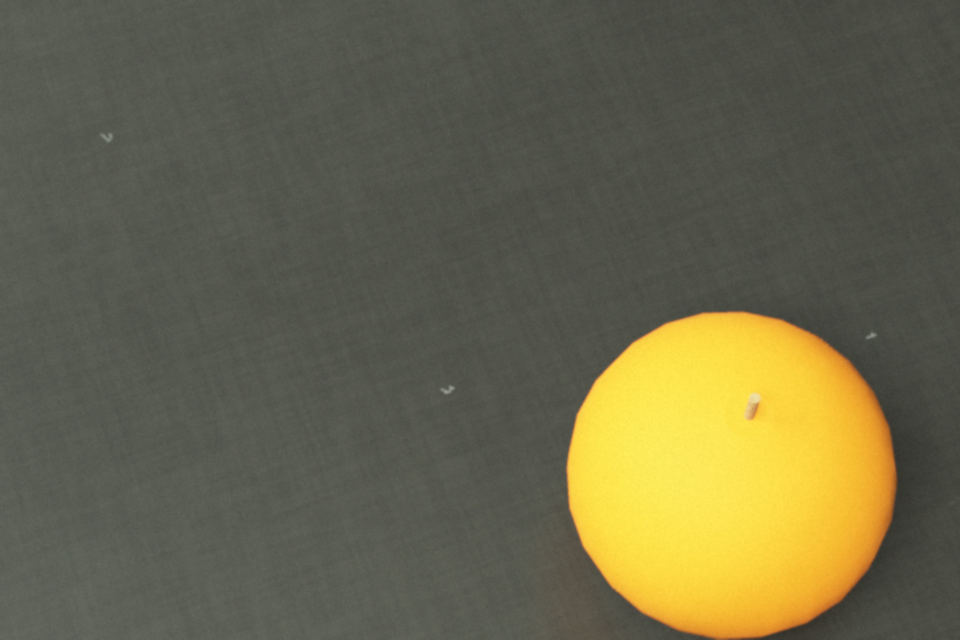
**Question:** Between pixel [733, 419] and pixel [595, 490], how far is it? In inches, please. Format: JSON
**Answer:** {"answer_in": 1.5}

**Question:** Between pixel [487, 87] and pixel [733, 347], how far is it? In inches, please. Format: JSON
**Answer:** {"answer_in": 5.7}

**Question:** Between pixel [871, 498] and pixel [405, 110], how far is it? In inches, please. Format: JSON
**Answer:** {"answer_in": 7.4}

